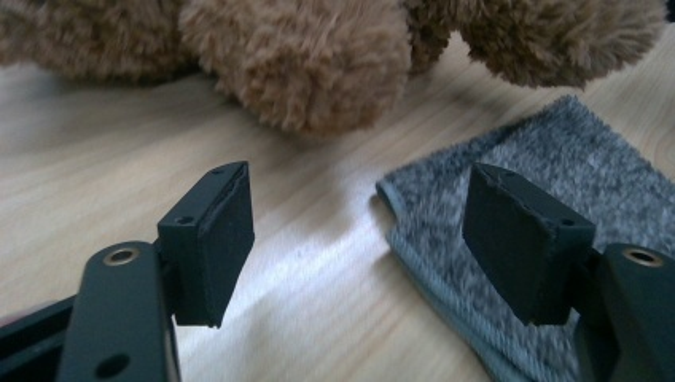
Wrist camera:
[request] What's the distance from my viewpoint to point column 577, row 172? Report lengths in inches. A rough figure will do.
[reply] The scene depth at point column 577, row 172 is 7 in.
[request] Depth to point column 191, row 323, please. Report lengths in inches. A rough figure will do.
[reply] From where the picture was taken, point column 191, row 323 is about 3 in away.
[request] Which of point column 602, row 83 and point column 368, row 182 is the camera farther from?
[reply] In this photo, of point column 602, row 83 and point column 368, row 182, the more distant one is point column 602, row 83.
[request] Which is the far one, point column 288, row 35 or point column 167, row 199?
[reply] Of point column 288, row 35 and point column 167, row 199, the one sitting further away is point column 167, row 199.
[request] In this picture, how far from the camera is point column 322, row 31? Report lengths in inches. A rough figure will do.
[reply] From the viewpoint of this photo, point column 322, row 31 is 5 in away.
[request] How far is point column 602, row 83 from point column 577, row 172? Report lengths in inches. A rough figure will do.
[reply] The estimated distance from point column 577, row 172 to point column 602, row 83 is 5 in.
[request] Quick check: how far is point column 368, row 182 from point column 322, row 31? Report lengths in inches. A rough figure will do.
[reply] As the crow flies, point column 368, row 182 to point column 322, row 31 is 3 in.
